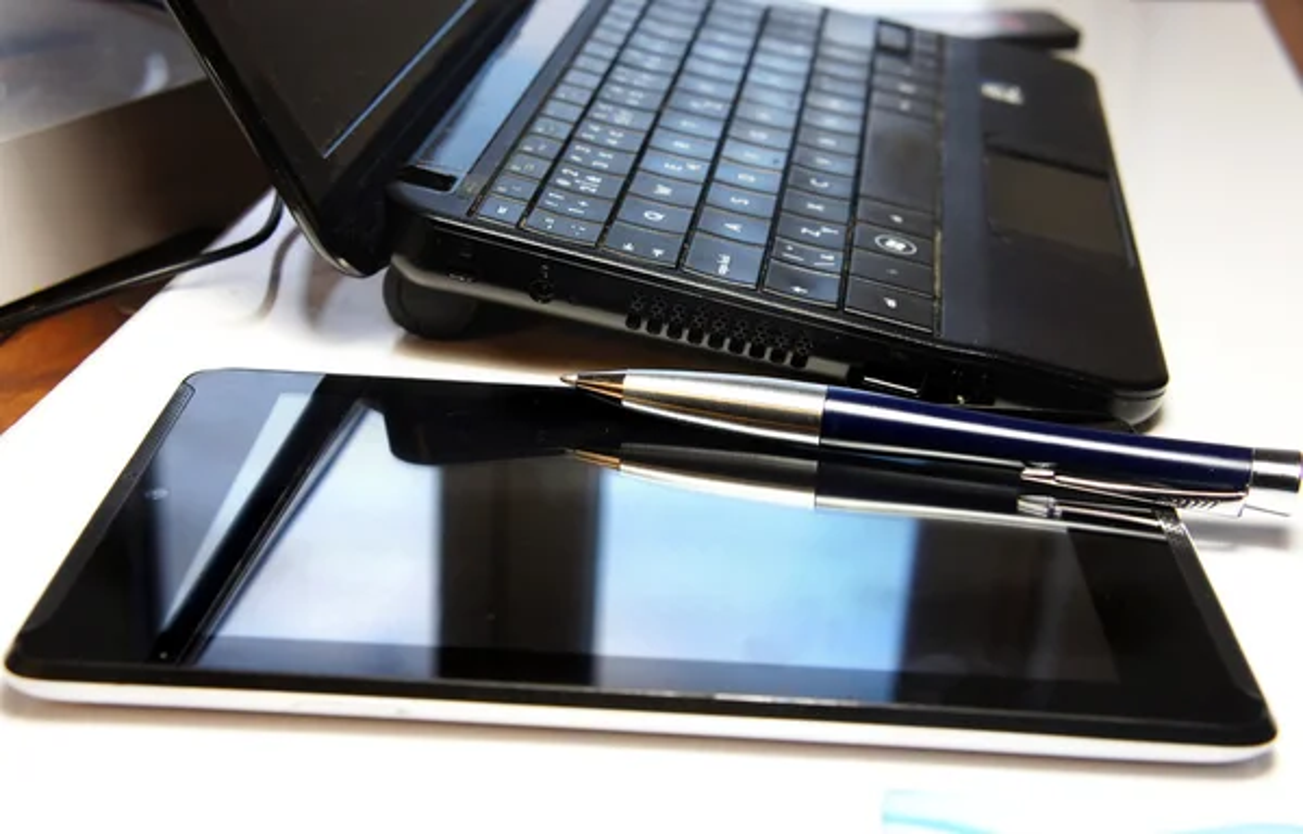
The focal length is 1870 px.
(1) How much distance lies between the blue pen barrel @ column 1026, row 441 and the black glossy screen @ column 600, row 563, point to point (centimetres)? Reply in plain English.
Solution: Just about 7.8 cm.
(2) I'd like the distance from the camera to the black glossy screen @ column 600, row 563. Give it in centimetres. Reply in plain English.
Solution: 29.8 cm or so.
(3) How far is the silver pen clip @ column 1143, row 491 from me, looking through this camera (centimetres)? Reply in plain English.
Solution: 32.0 cm from the camera.
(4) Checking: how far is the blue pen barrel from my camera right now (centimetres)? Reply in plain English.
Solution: About 32.2 cm.
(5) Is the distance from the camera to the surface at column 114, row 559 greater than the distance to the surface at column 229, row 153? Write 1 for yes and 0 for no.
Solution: 0
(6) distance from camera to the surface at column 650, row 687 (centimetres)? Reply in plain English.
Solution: Depth: 27.4 cm.
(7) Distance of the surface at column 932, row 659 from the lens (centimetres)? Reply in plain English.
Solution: About 28.3 cm.
